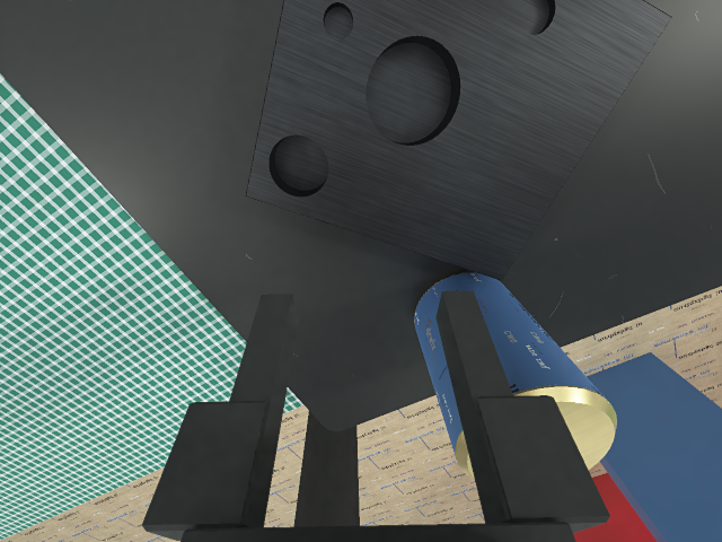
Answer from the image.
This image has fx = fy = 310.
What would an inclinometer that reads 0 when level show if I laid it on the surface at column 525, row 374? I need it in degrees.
90

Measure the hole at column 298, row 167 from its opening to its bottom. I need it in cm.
1.6

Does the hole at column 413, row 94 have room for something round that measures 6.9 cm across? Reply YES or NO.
NO

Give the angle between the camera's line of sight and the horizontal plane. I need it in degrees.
63

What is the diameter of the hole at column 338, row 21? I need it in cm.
1.3

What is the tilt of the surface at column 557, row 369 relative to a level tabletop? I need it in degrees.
90

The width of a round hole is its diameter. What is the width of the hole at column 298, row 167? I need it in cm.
3.1

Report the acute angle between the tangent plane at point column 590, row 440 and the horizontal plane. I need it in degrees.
0

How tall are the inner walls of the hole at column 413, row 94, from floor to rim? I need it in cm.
1.5

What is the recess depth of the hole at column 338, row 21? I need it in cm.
0.6

